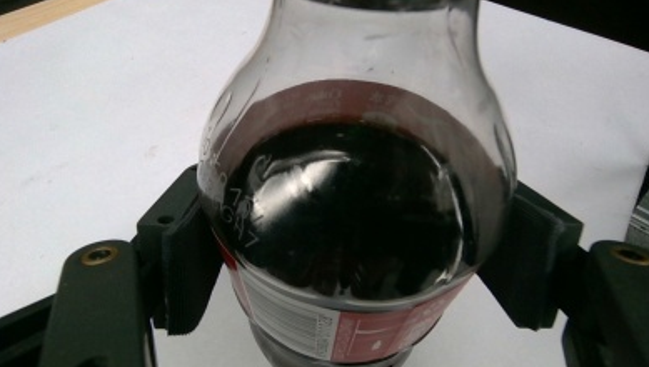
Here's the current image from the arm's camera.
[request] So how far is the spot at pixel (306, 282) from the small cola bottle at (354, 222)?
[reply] 13 millimeters
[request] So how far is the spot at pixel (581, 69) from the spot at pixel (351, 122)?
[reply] 367 millimeters
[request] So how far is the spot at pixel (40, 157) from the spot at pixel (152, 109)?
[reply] 81 millimeters
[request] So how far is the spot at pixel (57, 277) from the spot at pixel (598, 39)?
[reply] 493 millimeters
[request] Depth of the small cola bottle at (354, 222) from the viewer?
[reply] 62 millimeters
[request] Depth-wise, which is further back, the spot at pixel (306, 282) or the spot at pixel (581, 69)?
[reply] the spot at pixel (581, 69)
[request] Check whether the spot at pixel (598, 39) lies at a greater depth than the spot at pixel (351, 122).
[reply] yes
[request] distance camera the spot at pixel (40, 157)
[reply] 242 millimeters
